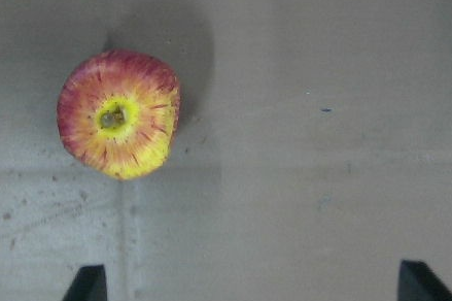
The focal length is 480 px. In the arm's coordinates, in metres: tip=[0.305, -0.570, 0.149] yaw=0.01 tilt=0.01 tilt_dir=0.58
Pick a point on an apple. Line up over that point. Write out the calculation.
Apple: pixel (119, 99)
Going straight down, the gripper lands at: (233, 169)
Error right in the picture ≈ -0.059 m
Error up in the picture ≈ 0.053 m
Picture right, in the arm's axes = (cos(yaw), sin(yaw)) = (cos(0.01), sin(0.01)) = (1.000, 0.010)
Picture up, in the arm's axes = (-sin(yaw), cos(yaw)) = (-0.010, 1.000)
Move = error right × picture right + error up × picture up = -0.059 × (1.000, 0.010) + 0.053 × (-0.010, 1.000) = (-0.060, 0.052) m
Target = tip + move = (0.305, -0.570) + (-0.060, 0.052) = (0.245, -0.518) m
Length of the move = √((-0.060)² + 0.052²) = 0.079 m
Lined up before moving (within 0.02 m)? 0.079 ≥ 0.02, so no
